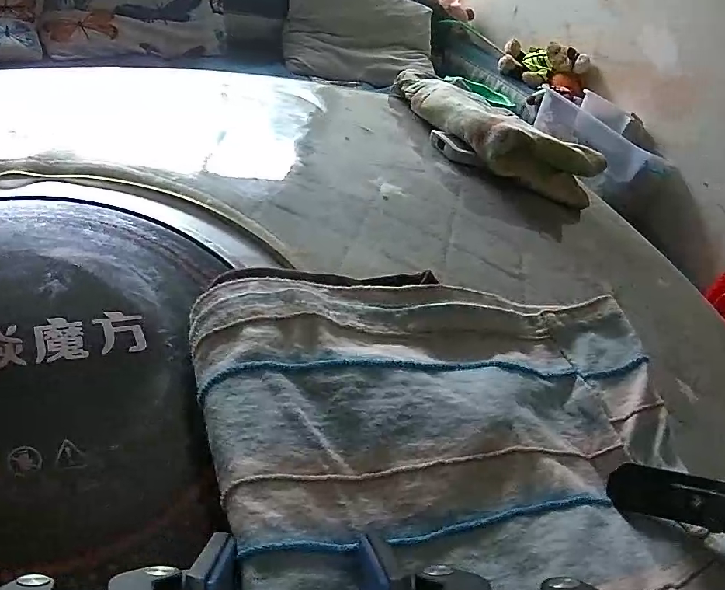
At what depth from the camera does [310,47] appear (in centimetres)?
189.1

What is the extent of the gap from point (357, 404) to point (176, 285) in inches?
4.46

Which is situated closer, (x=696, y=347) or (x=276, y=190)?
(x=276, y=190)

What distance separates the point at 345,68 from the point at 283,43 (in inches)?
9.47

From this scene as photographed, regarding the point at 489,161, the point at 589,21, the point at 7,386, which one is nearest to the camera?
the point at 7,386

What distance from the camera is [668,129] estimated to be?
1727 mm

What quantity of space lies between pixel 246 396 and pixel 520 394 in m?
0.110

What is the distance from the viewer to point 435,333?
24.1 cm

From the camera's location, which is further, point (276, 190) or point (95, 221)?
point (276, 190)

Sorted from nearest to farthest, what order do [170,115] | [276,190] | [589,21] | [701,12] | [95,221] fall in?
[95,221], [276,190], [170,115], [701,12], [589,21]

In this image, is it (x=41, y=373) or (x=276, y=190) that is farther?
(x=276, y=190)

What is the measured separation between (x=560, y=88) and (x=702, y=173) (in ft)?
1.812

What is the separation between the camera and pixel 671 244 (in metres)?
1.752

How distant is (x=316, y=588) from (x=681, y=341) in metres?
0.404

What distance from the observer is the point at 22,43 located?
127.0 cm

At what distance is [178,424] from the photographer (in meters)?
0.197

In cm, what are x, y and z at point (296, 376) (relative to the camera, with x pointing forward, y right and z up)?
(19.5, -2.2, -2.8)

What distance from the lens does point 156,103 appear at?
1.346 feet

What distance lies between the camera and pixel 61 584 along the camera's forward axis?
13.4cm

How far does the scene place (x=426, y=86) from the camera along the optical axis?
600 millimetres

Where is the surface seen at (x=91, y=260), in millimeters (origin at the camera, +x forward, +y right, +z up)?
(249, -125, 20)

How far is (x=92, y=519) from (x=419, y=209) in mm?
308

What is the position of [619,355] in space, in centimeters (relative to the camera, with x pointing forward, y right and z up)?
(26.6, 12.8, -2.5)
